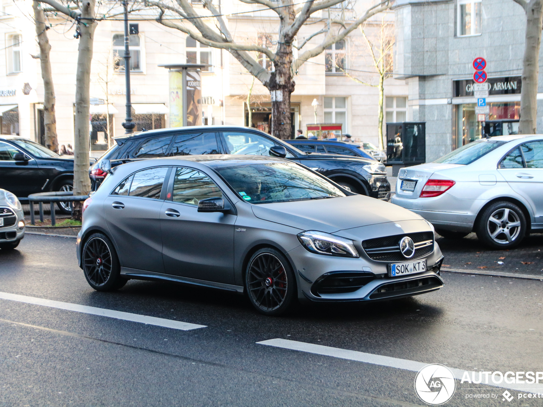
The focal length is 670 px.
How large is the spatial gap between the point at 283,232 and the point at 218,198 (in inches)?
35.2

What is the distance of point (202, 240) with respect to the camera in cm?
670

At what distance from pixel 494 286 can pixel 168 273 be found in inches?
144

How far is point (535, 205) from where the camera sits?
32.8 ft

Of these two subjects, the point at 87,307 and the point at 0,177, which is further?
the point at 0,177

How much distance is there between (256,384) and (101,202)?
159 inches

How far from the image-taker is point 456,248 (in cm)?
1055

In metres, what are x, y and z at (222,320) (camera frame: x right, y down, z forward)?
(-0.46, 1.09, 6.29)

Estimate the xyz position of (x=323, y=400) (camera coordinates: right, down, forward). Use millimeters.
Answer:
(322, 1213, 4165)

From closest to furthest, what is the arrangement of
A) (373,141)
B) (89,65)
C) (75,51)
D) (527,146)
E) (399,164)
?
(527,146), (89,65), (399,164), (75,51), (373,141)

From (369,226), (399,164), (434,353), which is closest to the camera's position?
(434,353)

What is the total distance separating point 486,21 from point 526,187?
58.0 ft

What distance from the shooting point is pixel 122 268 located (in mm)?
7549

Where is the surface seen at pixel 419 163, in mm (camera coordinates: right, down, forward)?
(5987, -1616, 27393)

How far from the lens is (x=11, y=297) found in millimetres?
7412

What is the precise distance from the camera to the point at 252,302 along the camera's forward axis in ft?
20.9

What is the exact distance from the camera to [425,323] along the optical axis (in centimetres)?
599

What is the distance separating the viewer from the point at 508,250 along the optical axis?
32.9 ft

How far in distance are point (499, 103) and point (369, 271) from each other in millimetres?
22352

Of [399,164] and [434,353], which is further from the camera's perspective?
[399,164]

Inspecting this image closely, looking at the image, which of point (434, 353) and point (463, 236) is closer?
point (434, 353)

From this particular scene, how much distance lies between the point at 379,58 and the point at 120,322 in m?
42.6

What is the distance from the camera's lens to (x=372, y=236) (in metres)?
5.91
